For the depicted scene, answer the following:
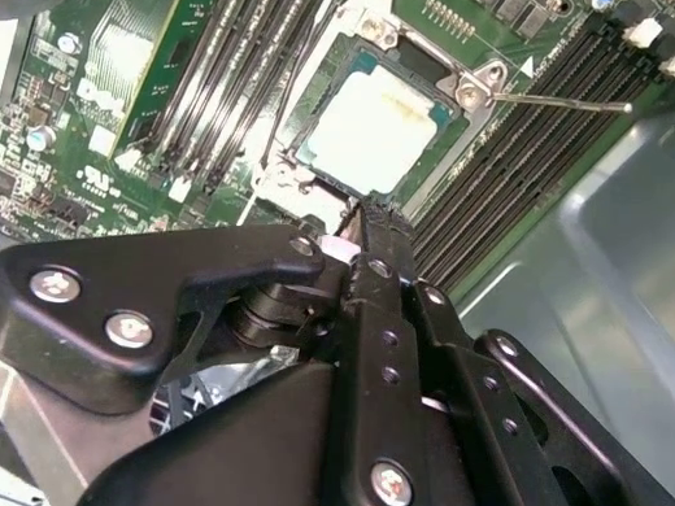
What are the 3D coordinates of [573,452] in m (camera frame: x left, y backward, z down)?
(-0.046, -0.098, 0.039)

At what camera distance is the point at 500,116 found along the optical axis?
0.704ft

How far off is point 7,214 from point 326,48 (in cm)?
17.3

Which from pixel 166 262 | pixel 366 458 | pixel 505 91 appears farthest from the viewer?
pixel 505 91

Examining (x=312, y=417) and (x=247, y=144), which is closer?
(x=312, y=417)

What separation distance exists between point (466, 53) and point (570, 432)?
0.501 feet

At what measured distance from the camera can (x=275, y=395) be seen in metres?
0.076

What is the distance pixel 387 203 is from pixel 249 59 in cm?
8.5

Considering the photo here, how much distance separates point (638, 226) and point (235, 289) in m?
0.165

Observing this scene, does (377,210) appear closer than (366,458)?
No

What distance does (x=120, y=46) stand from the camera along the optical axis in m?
0.204

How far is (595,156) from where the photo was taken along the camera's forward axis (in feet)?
0.732

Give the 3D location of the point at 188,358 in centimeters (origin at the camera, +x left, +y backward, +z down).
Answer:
(2.8, -9.5, 2.0)

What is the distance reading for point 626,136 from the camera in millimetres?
219

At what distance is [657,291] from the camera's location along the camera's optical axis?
0.563ft

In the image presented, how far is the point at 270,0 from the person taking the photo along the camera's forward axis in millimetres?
193

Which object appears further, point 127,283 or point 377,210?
point 377,210

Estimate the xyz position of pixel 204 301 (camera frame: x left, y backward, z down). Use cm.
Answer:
(2.4, -9.2, 0.9)

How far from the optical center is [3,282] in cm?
6.5

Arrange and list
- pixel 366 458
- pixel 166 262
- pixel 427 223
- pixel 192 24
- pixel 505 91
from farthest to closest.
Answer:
pixel 427 223, pixel 505 91, pixel 192 24, pixel 166 262, pixel 366 458

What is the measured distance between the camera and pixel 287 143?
0.727 ft

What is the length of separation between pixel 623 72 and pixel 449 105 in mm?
68

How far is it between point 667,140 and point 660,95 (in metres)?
0.020
